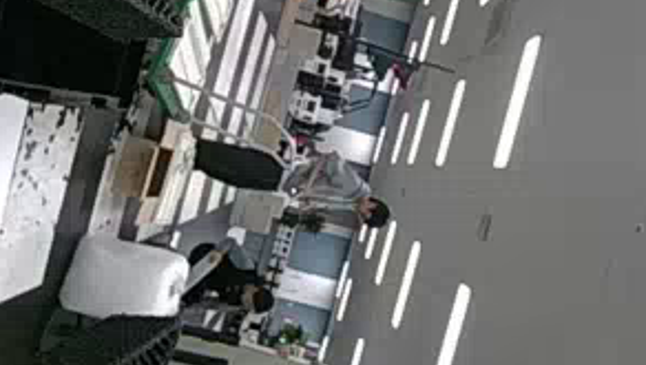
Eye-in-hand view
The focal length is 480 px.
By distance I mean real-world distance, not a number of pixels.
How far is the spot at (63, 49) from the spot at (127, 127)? About 237.6 cm apart.
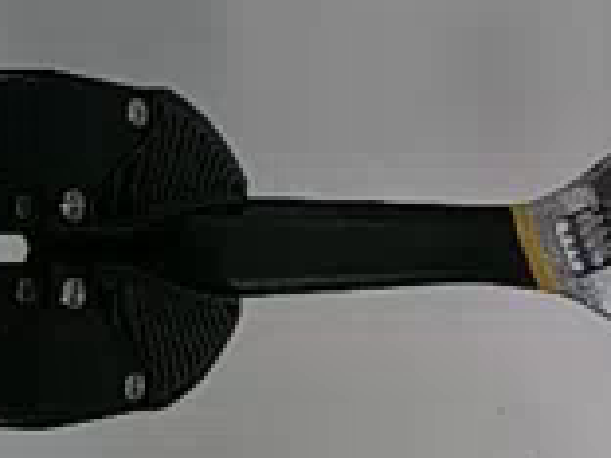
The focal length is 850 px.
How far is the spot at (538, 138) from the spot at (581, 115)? About 2.8 cm apart.
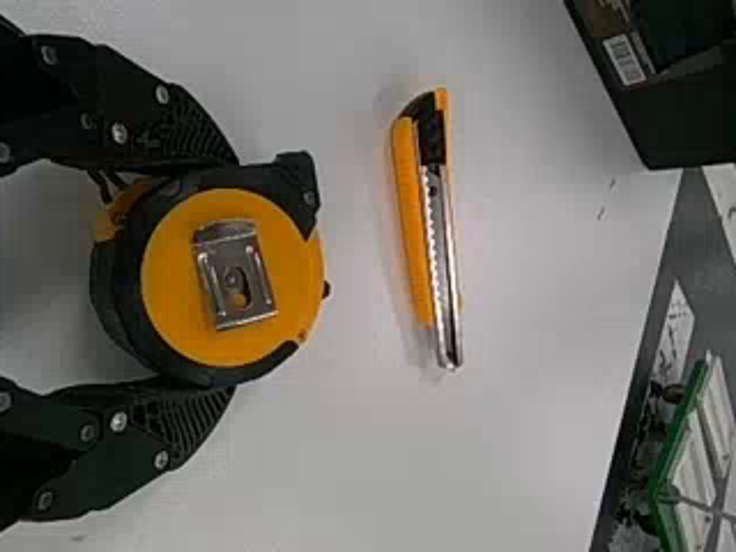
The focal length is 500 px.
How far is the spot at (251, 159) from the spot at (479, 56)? About 17.1 cm apart.
